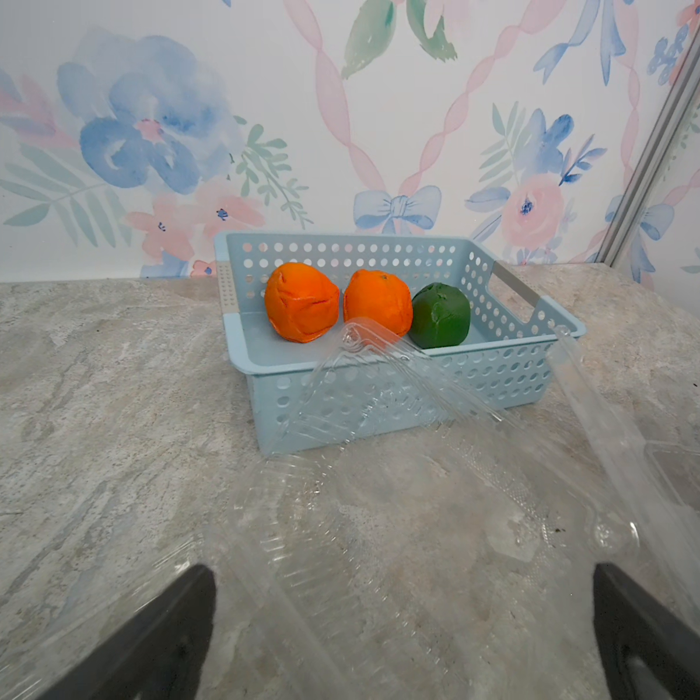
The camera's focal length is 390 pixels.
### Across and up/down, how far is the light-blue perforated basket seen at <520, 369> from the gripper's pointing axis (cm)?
10.1 cm right / 8.0 cm down

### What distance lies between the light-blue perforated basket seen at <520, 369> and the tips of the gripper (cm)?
27.5 cm

